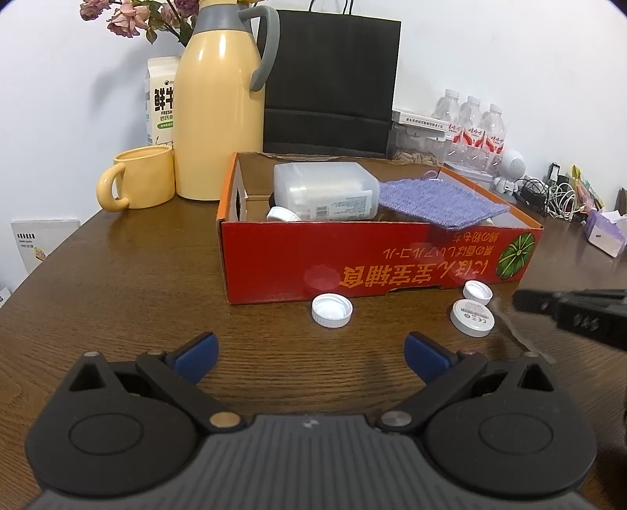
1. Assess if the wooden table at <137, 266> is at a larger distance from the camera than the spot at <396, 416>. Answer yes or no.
Yes.
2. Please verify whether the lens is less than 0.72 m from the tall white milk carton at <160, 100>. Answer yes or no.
Yes.
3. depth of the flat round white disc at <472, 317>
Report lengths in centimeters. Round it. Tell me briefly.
Measured from the camera, the flat round white disc at <472, 317> is 21 cm away.
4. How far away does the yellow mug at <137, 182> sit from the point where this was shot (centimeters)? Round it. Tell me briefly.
Along the camera's viewing axis, the yellow mug at <137, 182> is 35 cm out.
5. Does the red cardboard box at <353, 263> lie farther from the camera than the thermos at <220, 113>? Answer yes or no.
No.
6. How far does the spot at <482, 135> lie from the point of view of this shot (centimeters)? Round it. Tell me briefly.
The depth of the spot at <482, 135> is 54 cm.
